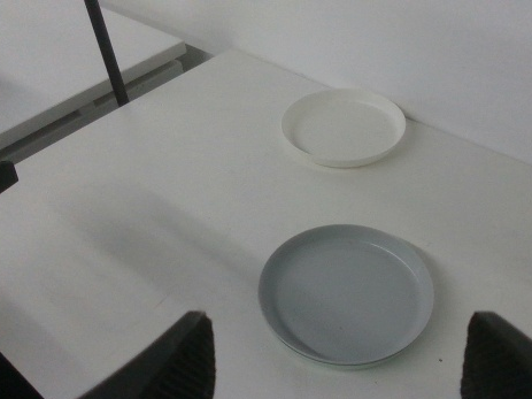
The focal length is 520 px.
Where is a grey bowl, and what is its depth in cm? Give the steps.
Location: (346, 293)
Endpoints: (259, 295), (433, 295)
Apparent span = 433 - 259 = 174 px
Actual span ~ 18.3 cm
Depth = focal length * actual span / apparent span = 520 * 18.3 / 174 = 54.7 cm
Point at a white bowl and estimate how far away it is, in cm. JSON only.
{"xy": [342, 128], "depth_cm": 76.7}
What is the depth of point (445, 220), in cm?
63.3
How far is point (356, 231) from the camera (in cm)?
61.0
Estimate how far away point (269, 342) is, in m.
0.525
